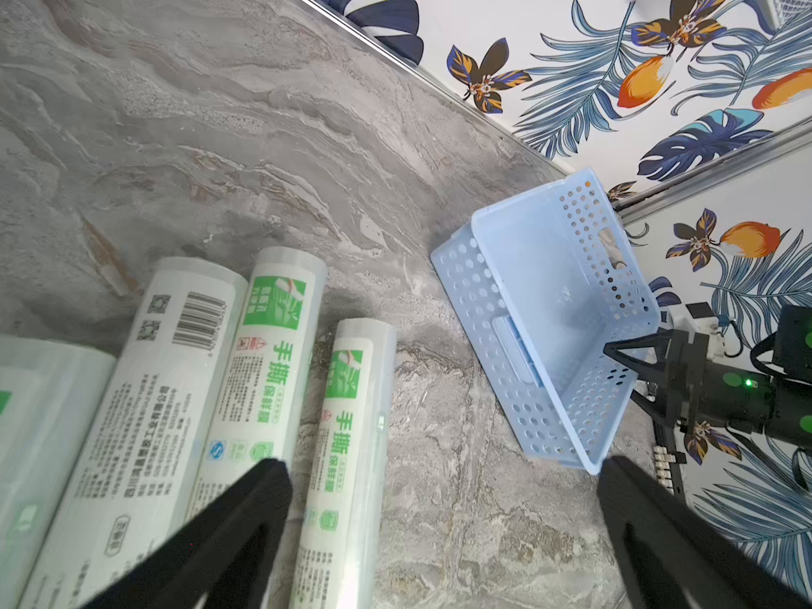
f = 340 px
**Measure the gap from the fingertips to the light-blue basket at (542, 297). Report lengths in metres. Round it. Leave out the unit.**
0.41

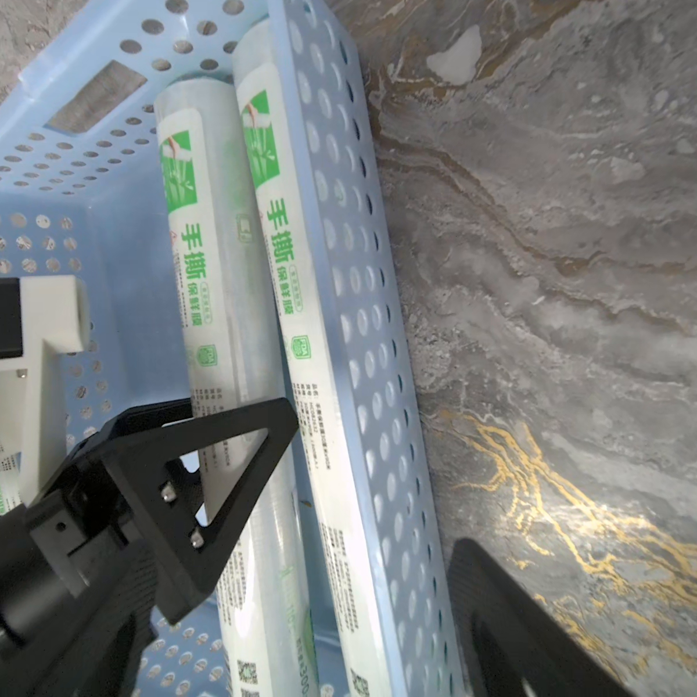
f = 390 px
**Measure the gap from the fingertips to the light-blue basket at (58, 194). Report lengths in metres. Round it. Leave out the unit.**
0.30

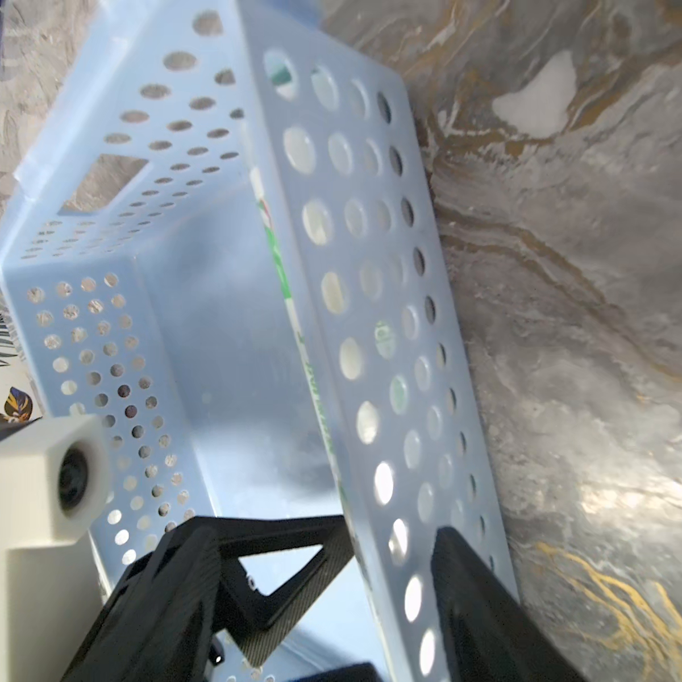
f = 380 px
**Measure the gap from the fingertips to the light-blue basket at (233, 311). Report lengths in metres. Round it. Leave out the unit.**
0.16

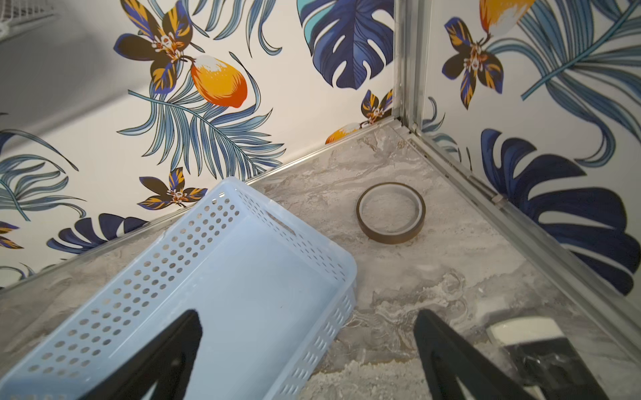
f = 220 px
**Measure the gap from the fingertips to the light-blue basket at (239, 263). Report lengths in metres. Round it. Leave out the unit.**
0.28

